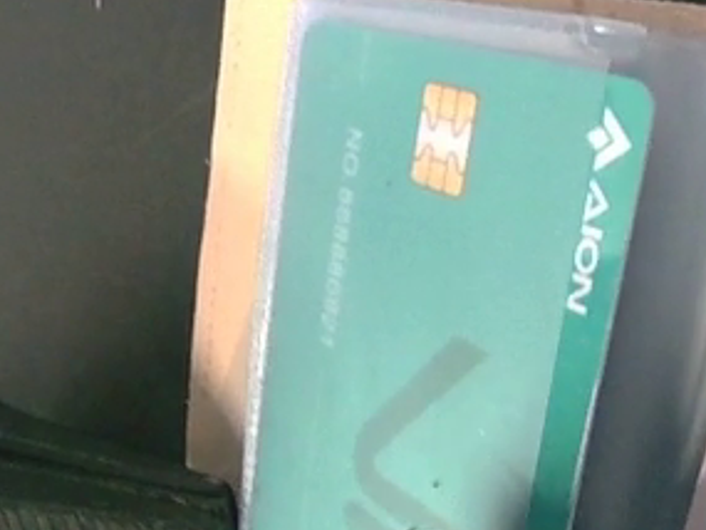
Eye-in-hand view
- How far away does the teal credit card seen at [414, 362] sit from the point where this was shot in cm?
- I'd say 10.5 cm.
- How far away does the spot at [40, 224] sit from the point where this was shot in cm?
- I'd say 20.0 cm.
- How far away does the spot at [23, 144] sit from the point where this was shot in cm?
- I'd say 20.5 cm.
- How far away does the spot at [479, 68] sit from the point where this was shot in cm?
- I'd say 9.5 cm.
- How far away does the spot at [637, 149] sit from the point where this was shot in cm?
- I'd say 8.1 cm.
